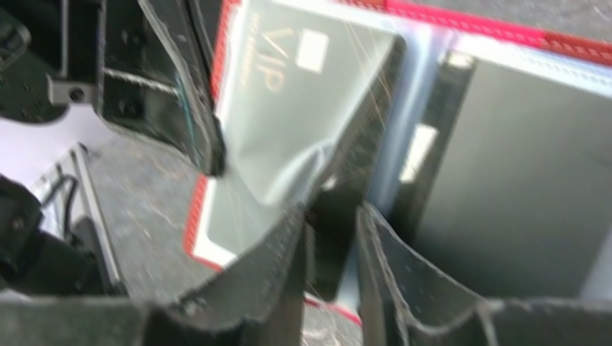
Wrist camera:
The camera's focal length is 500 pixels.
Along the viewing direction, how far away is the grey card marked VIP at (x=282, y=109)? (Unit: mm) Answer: 153
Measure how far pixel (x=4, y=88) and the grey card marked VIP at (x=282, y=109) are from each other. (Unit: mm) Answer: 229
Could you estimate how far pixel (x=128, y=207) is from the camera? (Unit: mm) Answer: 589
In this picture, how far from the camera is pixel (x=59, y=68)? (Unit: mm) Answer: 296
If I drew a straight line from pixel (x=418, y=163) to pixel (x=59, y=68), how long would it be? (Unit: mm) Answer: 245
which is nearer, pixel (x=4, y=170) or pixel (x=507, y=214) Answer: pixel (x=507, y=214)
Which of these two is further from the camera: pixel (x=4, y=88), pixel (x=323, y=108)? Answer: pixel (x=4, y=88)
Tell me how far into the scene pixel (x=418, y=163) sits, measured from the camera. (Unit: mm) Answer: 135
